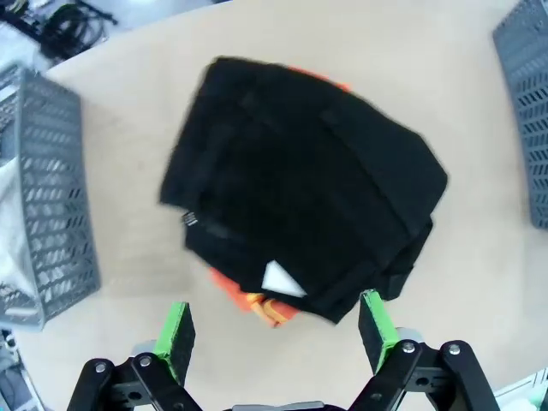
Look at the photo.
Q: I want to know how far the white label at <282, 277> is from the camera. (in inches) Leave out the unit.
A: 9.9
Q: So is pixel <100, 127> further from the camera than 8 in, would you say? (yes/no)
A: yes
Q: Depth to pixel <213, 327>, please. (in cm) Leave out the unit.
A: 35.0
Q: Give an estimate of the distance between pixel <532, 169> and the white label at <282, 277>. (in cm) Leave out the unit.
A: 33.4
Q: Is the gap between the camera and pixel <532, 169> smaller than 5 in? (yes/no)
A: no
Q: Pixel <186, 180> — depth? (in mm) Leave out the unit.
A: 200
